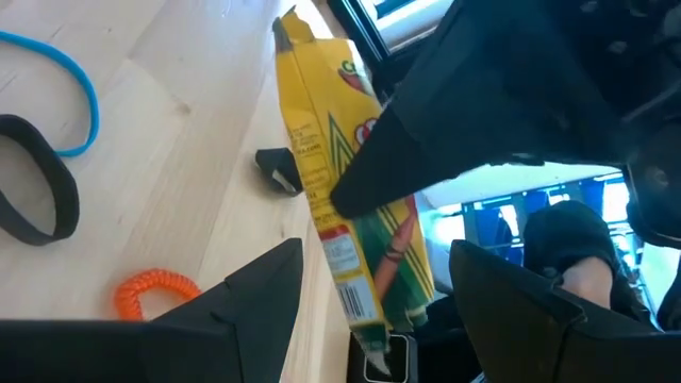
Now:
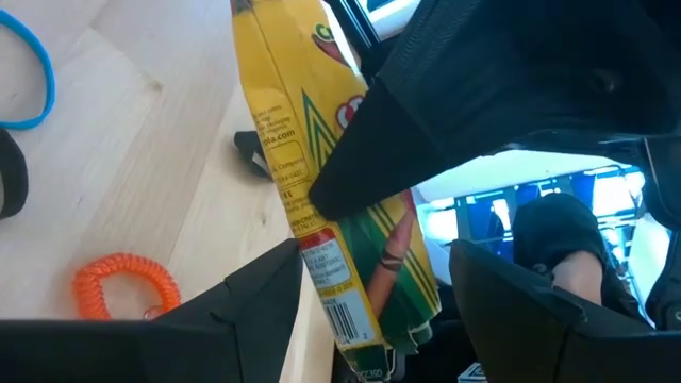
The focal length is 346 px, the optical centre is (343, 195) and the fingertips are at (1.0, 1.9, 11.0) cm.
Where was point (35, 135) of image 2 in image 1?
[82, 161]
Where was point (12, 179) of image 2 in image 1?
[64, 202]
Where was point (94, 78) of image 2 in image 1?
[131, 105]
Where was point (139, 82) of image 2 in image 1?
[171, 105]
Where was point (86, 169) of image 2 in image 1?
[125, 190]
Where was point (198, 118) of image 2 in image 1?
[222, 138]
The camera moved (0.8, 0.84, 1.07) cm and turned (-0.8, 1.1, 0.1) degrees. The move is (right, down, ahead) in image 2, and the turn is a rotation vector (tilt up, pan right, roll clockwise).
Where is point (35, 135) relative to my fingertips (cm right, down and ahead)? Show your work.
Match in image 1: (82, 161)
Lens distortion: small
Corrected for the turn = (82, 161) rotated by (0.8, -1.1, -0.1) degrees = (71, 156)
Parallax in x = 71 - 35 = 36 px
Pixels from centre = 71 - 343 = -272 px
Depth = (focal length × move right - pixels from centre × move ahead) / parallax = (346 × 0.8 - (-272) × 1.07) / 36 = (276.8 - (-291.04)) / 36 = 567.84 / 36 = 15.8 cm
Right of the camera ≈ -14.3 cm
Down from the camera ≈ -2.8 cm
From the fingertips = (right, down, depth) - fingertips = (-14.3, -2.8, 15.8) - (1.0, 1.9, 11.0) = (-15.3, -4.7, 4.8) cm
Between the fingers? no
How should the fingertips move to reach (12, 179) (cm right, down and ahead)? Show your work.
Match in image 1: (64, 202)
Lens distortion: small
Corrected for the turn = (64, 202) rotated by (0.8, -1.1, -0.1) degrees = (53, 198)
Parallax in x = 53 - 12 = 41 px
Pixels from centre = 53 - 343 = -290 px
Depth = (focal length × move right - pixels from centre × move ahead) / parallax = (346 × 0.8 - (-290) × 1.07) / 41 = (276.8 - (-310.3)) / 41 = 587.1 / 41 = 14.3 cm
Right of the camera ≈ -13.9 cm
Down from the camera ≈ -0.7 cm
From the fingertips = (right, down, depth) - fingertips = (-13.9, -0.7, 14.3) - (1.0, 1.9, 11.0) = (-14.9, -2.6, 3.3) cm
Between the fingers? no
